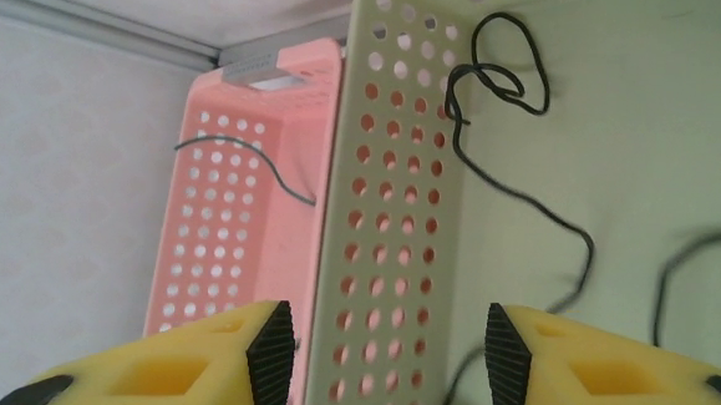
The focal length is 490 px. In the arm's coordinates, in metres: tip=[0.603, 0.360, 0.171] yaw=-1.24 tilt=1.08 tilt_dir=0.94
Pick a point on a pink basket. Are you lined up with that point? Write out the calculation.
Pink basket: pixel (239, 239)
Going straight down, the gripper lands at: (662, 322)
Gap right in the image ≈ -0.307 m
Gap up in the image ≈ 0.062 m
Image right, in the arm's axes = (cos(yaw), sin(yaw)) = (cos(-1.24), sin(-1.24)) = (0.325, -0.946)
Image up, in the arm's axes = (-sin(yaw), cos(yaw)) = (0.946, 0.325)
Move = gap right × image right + gap up × image up = -0.307 × (0.325, -0.946) + 0.062 × (0.946, 0.325) = (-0.041, 0.311) m
Goal = tip + move = (0.603, 0.360) + (-0.041, 0.311) = (0.562, 0.671) m
Distance to move = √((-0.041)² + 0.311²) = 0.314 m
Lined up (within 0.02 m)? 0.314 ≥ 0.02, so no
